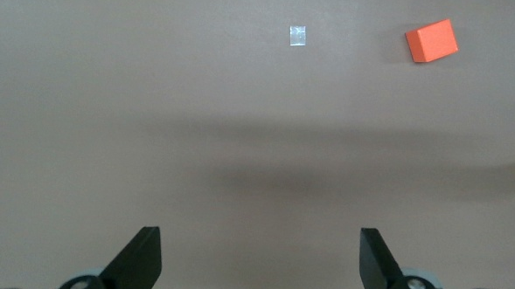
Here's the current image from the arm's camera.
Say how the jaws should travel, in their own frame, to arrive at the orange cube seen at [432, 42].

Shift 8.8 inches right, 5.0 inches up and 13.0 inches forward.

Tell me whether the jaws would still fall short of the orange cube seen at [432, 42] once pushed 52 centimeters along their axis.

nope

